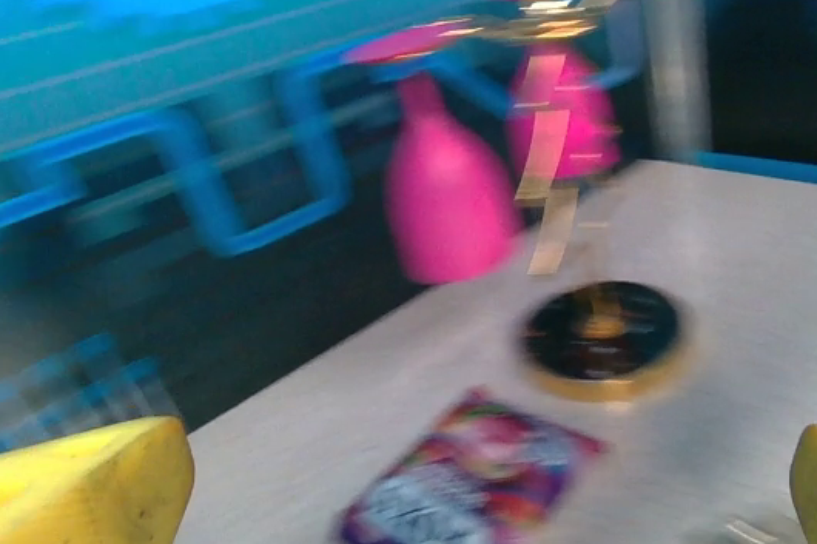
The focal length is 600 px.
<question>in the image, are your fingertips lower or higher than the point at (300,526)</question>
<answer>higher</answer>
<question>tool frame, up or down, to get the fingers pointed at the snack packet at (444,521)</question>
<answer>down</answer>
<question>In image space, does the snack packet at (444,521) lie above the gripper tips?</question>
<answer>no</answer>
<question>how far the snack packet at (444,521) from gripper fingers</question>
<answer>33.5 centimetres</answer>
